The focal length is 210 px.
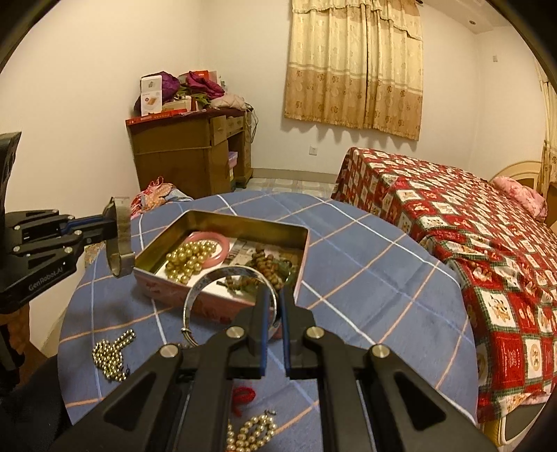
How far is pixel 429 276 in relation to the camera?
25.6cm

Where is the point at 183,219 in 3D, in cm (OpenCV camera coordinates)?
(-14.2, -2.8, 32.3)

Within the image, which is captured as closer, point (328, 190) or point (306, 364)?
point (306, 364)

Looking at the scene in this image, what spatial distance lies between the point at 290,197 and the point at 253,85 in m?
2.008

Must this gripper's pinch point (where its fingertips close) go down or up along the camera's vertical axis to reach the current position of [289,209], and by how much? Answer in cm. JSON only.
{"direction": "up", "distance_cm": 9.2}

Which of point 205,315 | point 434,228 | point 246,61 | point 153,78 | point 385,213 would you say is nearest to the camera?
point 205,315

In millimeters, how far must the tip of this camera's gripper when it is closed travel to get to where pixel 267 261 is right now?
116

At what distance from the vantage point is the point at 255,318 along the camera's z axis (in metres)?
0.085

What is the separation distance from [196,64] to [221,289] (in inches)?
93.32

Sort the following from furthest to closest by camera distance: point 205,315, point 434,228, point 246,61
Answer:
point 246,61 → point 434,228 → point 205,315

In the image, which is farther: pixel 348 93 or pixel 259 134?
pixel 259 134

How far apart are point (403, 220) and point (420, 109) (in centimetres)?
205.5

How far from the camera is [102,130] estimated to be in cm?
79.9

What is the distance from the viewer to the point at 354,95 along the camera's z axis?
5.462 feet

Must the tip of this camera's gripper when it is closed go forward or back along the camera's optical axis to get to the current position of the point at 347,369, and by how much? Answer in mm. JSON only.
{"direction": "back", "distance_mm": 76}

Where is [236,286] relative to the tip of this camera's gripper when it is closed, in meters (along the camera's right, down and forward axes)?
(-0.045, 0.024, 0.127)

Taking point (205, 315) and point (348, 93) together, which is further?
point (348, 93)

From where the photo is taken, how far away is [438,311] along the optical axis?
204 millimetres

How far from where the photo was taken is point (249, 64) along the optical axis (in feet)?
5.427

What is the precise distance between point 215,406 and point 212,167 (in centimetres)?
130.1

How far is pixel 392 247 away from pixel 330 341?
320mm

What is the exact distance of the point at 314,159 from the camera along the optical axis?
7.278ft

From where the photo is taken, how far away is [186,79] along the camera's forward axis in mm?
1192

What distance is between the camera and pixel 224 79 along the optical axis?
69.34 inches

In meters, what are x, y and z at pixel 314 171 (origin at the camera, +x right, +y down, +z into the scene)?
(0.482, -0.742, 2.298)

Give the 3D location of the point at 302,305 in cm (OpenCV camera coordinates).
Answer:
(3.6, 8.1, 24.0)
